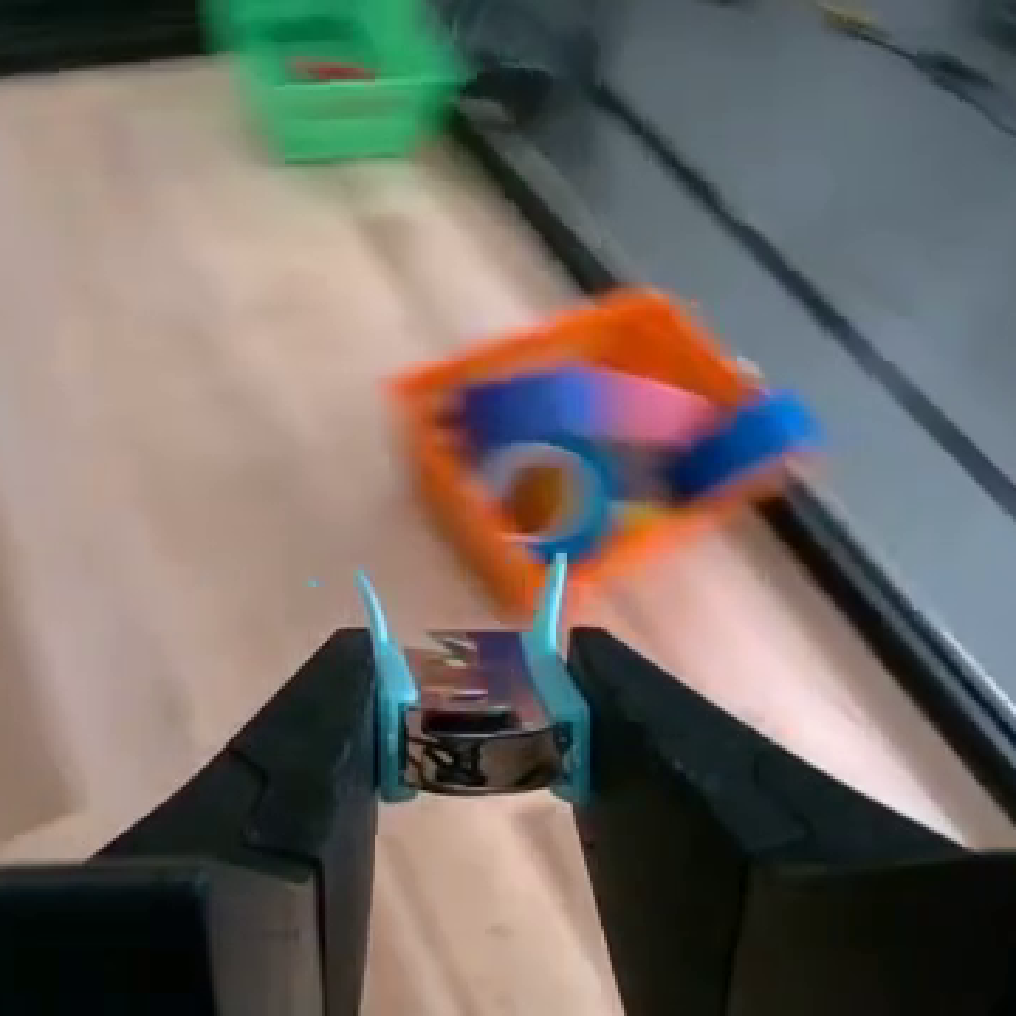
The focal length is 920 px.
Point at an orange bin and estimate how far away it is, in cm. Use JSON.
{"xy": [630, 334], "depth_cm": 43.1}
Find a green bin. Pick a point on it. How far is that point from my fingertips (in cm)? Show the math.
Where the fingertips would meet: pixel (480, 664), depth ≈ 10.9 cm
Green bin: pixel (365, 117), depth ≈ 52.9 cm
Ahead = object depth - fingertip depth = 52.9 - 10.9 = 42.0 cm
Right of the fingertips ≈ -2.6 cm
Down from the fingertips ≈ -24.5 cm
Distance = sqrt(ahead^2 + right^2 + down^2) = sqrt(42.0^2 + (-2.6)^2 + (-24.5)^2) = 48.7 cm
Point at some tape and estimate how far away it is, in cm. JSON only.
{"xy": [554, 481], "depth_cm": 36.7}
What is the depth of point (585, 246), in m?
0.509
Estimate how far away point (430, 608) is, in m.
0.376
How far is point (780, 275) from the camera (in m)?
1.997
